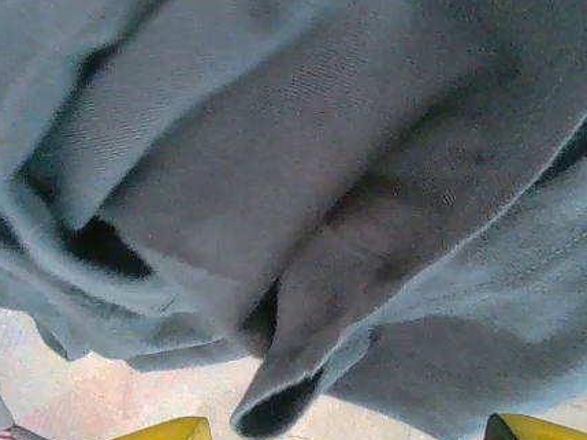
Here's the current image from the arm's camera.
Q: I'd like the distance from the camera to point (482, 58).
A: About 10.3 cm
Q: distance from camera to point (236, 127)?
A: About 11.5 cm
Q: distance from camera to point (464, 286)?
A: About 12.4 cm
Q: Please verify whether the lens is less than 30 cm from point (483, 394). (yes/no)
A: Yes
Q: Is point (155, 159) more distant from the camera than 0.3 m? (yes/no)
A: No
